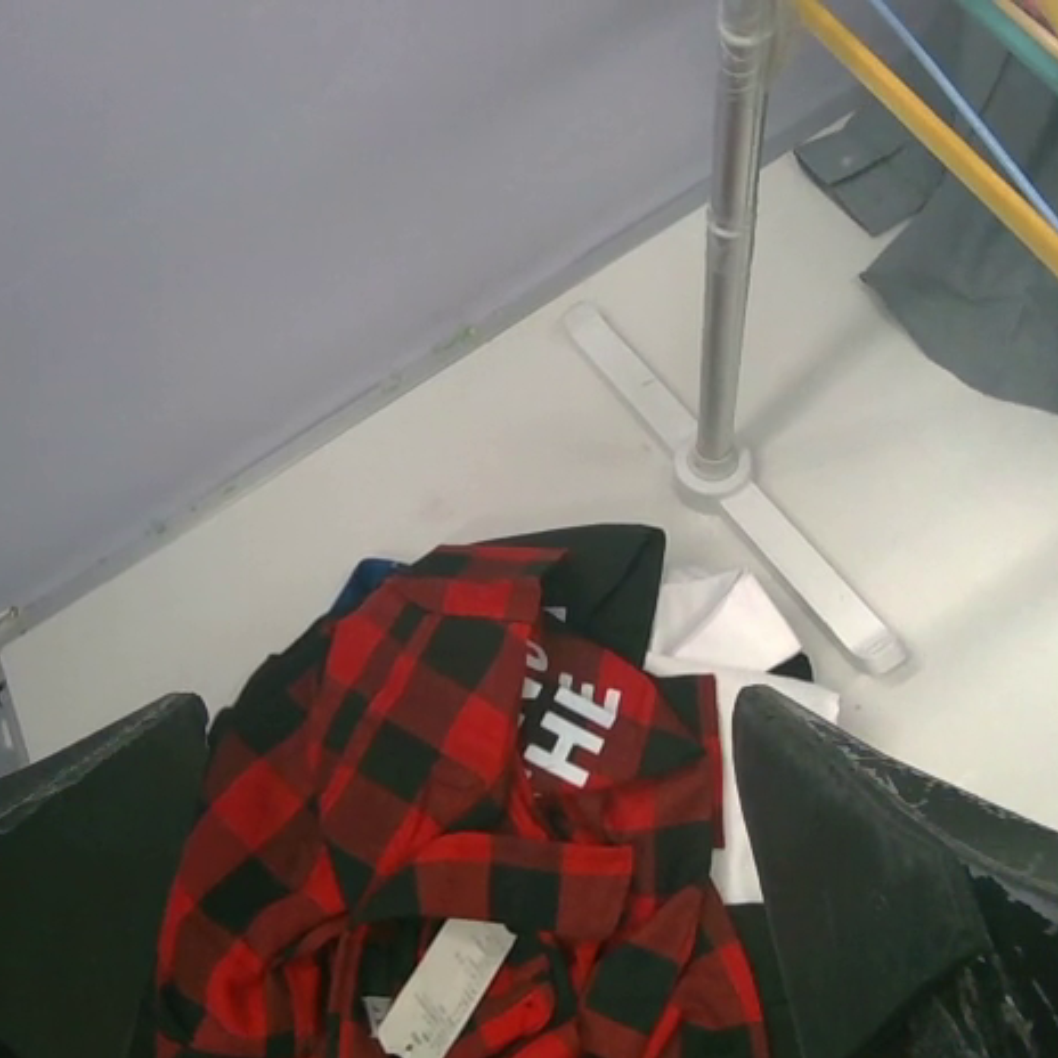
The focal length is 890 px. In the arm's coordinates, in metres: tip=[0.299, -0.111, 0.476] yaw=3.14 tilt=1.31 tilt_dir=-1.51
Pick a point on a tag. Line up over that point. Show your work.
Tag: at (425, 1020)
Where the gripper would land: (651, 914)
Gap right in the image ≈ -0.111 m
Gap up in the image ≈ -0.051 m
Image right, in the arm's axes = (cos(yaw), sin(yaw)) = (cos(3.14), sin(3.14)) = (-1.000, 0.002)
Image up, in the arm's axes = (-sin(yaw), cos(yaw)) = (-0.002, -1.000)
Move = gap right × image right + gap up × image up = -0.111 × (-1.000, 0.002) + (-0.051) × (-0.002, -1.000) = (0.111, 0.051) m
New position = tip + move = (0.299, -0.111) + (0.111, 0.051) = (0.410, -0.060) m
Length of the move = √(0.111² + 0.051²) = 0.122 m
Lined up before the move (within 0.02 m)? 0.122 ≥ 0.02, so no
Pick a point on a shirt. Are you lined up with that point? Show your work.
Shirt: at (445, 758)
Where the gripper would land: (651, 914)
Gap right in the image ≈ -0.099 m
Gap up in the image ≈ 0.076 m
Image right, in the arm's axes = (cos(yaw), sin(yaw)) = (cos(3.14), sin(3.14)) = (-1.000, 0.002)
Image up, in the arm's axes = (-sin(yaw), cos(yaw)) = (-0.002, -1.000)
Move = gap right × image right + gap up × image up = -0.099 × (-1.000, 0.002) + 0.076 × (-0.002, -1.000) = (0.099, -0.076) m
New position = tip + move = (0.299, -0.111) + (0.099, -0.076) = (0.398, -0.187) m
Length of the move = √(0.099² + (-0.076)²) = 0.125 m
Lined up (within 0.02 m)? 0.125 ≥ 0.02, so no
